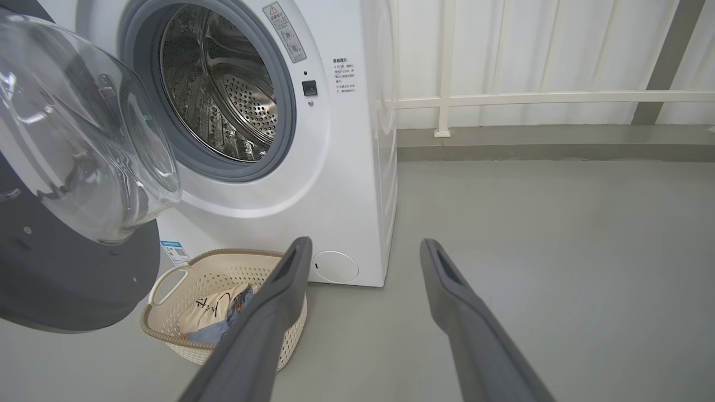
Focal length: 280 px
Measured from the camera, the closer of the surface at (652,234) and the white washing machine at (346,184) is the white washing machine at (346,184).
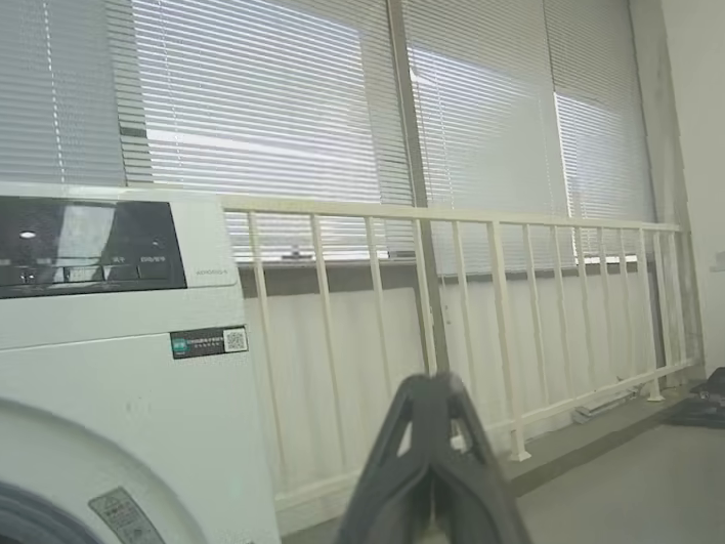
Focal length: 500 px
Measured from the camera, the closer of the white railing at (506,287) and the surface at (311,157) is the surface at (311,157).
